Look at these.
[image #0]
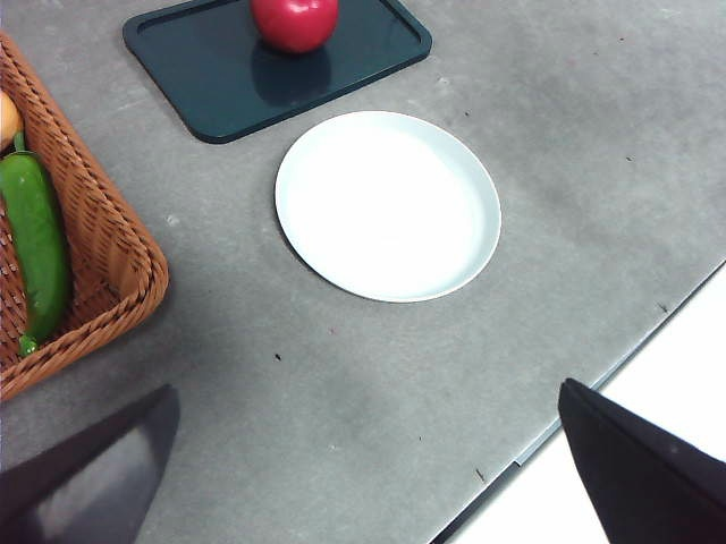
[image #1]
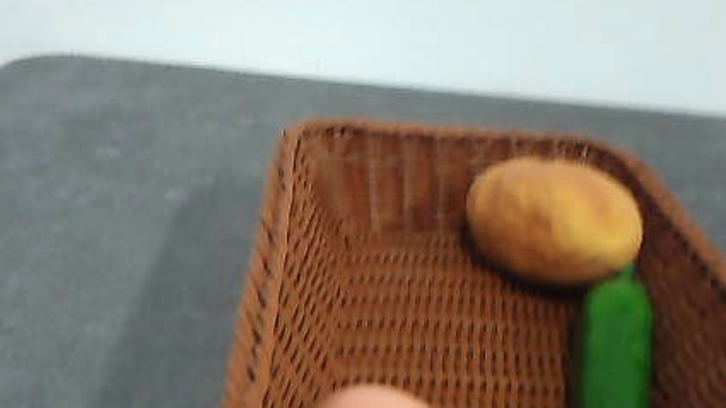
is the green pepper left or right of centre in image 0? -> Left.
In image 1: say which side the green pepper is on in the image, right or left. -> Right.
